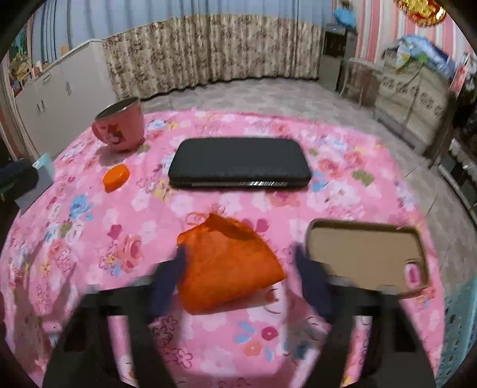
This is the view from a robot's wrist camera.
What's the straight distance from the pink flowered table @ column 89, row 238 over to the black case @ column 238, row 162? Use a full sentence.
distance from the pink flowered table @ column 89, row 238 to the black case @ column 238, row 162 is roughly 18.3 cm

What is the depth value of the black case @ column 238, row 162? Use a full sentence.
The camera is separated from the black case @ column 238, row 162 by 18.8 cm.

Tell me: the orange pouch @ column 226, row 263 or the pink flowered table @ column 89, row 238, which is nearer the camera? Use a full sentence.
Between the orange pouch @ column 226, row 263 and the pink flowered table @ column 89, row 238, the one that comes first in depth is the orange pouch.

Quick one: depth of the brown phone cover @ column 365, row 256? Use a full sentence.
From the lens, the brown phone cover @ column 365, row 256 is about 12.6 cm away.

